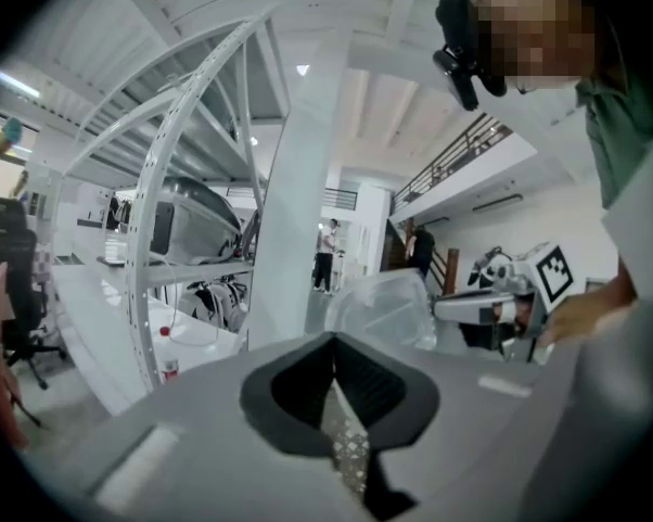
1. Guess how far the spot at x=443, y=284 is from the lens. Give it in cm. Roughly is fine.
about 306 cm
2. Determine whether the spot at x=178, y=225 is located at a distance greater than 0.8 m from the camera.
no
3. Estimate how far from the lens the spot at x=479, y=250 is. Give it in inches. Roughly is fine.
about 124 in
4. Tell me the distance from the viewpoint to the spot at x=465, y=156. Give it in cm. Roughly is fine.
about 254 cm
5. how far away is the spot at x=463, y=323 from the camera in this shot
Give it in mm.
about 164 mm
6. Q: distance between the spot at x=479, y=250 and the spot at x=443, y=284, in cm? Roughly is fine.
about 149 cm
